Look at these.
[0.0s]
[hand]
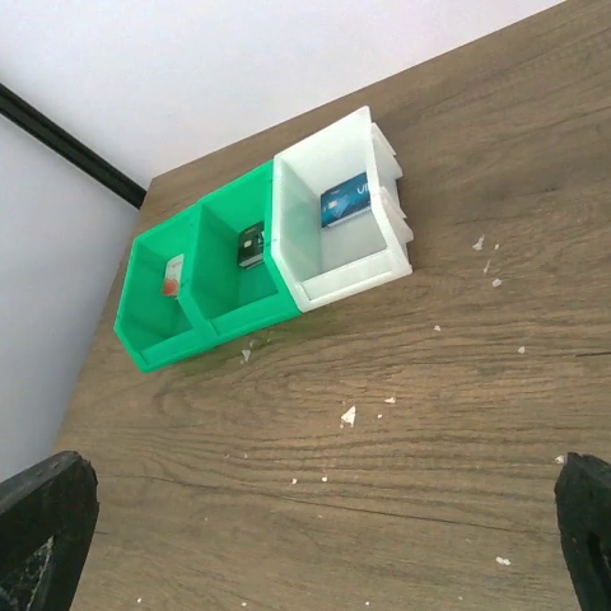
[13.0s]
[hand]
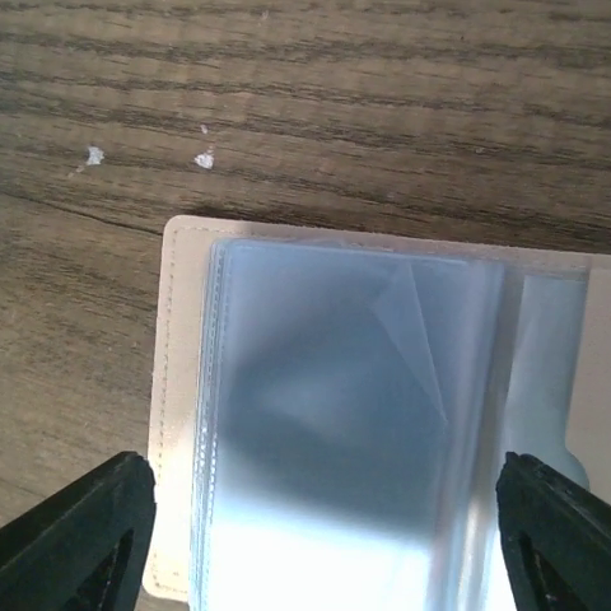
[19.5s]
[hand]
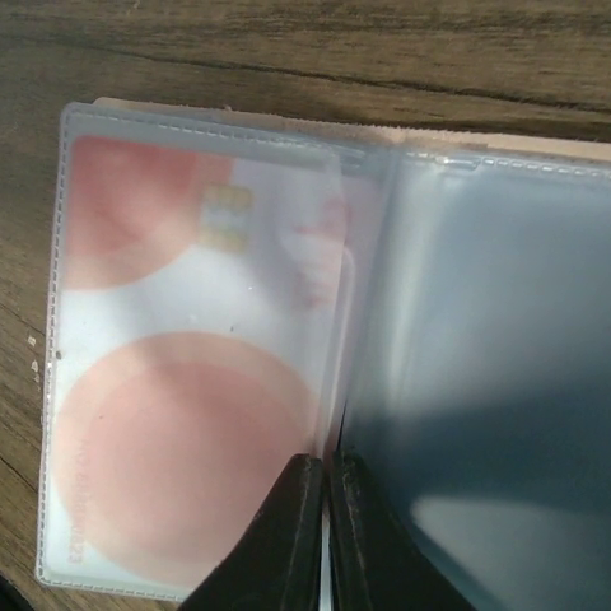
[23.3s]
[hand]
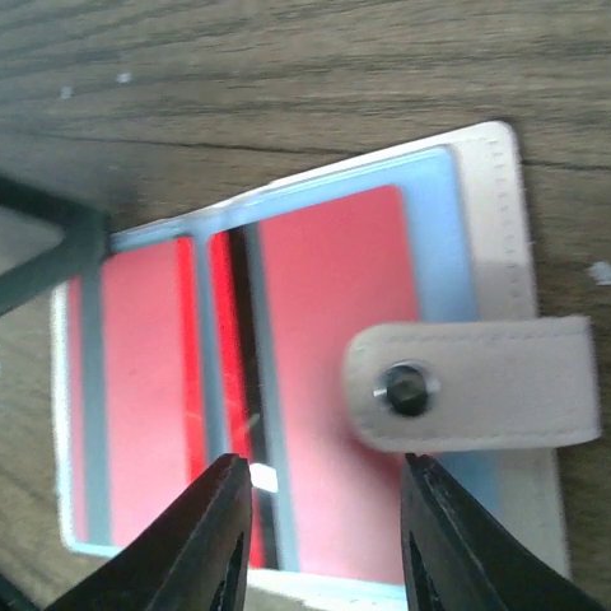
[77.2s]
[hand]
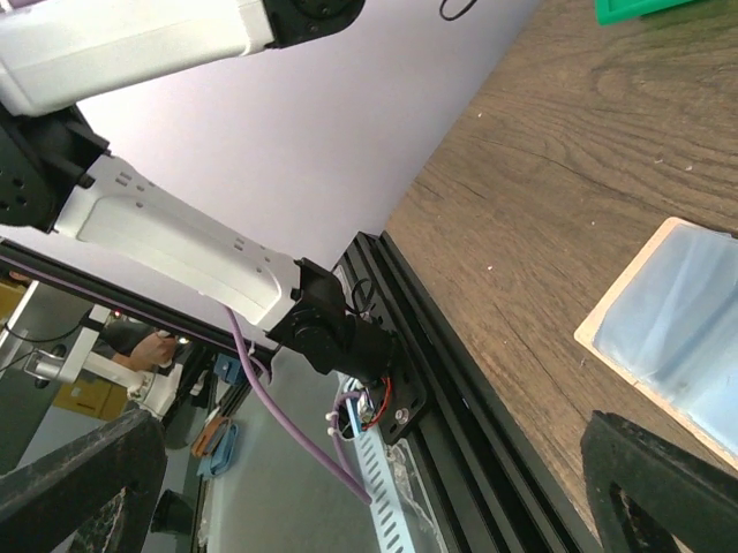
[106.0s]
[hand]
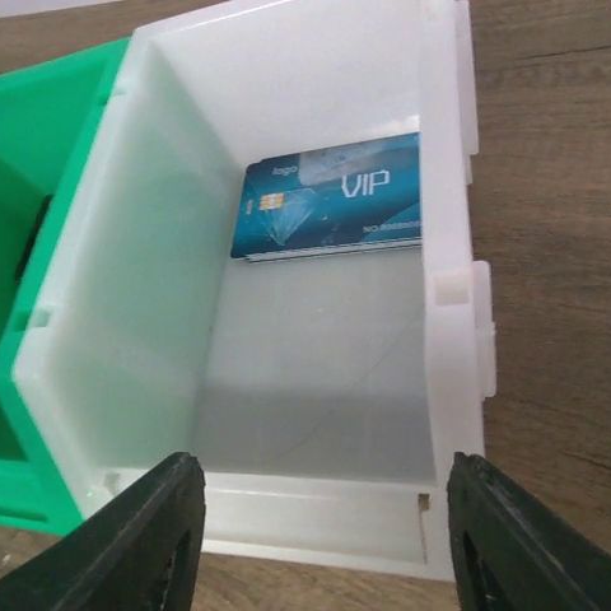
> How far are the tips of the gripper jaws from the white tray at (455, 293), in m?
Approx. 0.047 meters
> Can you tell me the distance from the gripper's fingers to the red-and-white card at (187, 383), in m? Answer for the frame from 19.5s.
Approx. 0.033 meters
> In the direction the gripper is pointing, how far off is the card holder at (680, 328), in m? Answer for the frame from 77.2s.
Approx. 0.148 meters
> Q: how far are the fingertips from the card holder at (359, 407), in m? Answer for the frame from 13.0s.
Approx. 0.020 meters
